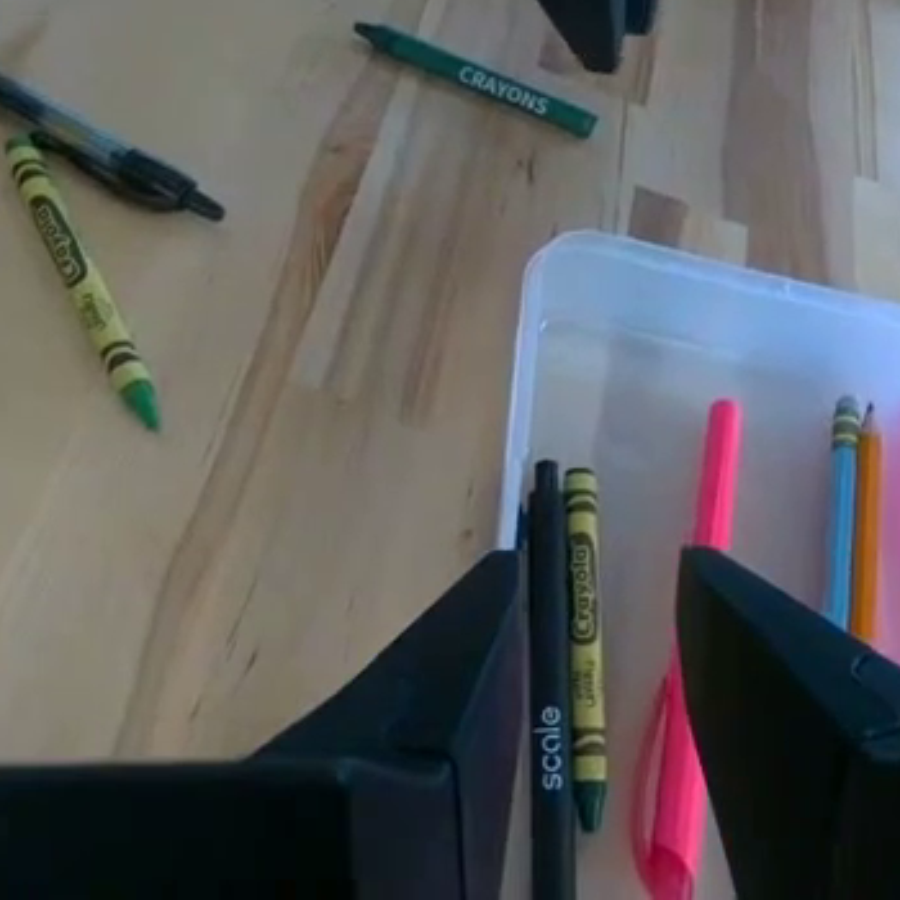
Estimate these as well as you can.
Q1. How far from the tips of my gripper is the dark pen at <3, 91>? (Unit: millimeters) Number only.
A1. 221

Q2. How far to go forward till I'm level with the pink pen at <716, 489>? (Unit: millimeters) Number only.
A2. 120

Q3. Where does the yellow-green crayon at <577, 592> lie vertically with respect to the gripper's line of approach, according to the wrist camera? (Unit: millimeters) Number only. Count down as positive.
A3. 54

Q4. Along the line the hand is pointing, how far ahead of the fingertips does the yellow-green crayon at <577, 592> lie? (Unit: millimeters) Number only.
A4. 88

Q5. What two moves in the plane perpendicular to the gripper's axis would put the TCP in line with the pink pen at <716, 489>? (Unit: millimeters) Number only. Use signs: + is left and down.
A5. [-46, 40]

